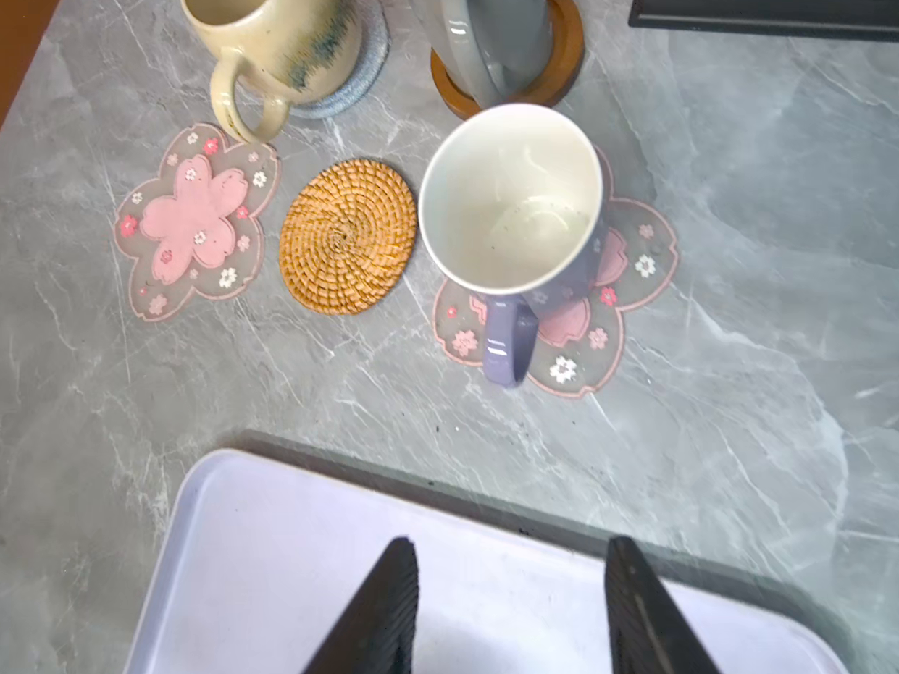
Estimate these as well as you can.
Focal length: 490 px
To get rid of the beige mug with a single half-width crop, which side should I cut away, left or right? left
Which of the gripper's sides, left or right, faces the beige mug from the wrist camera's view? left
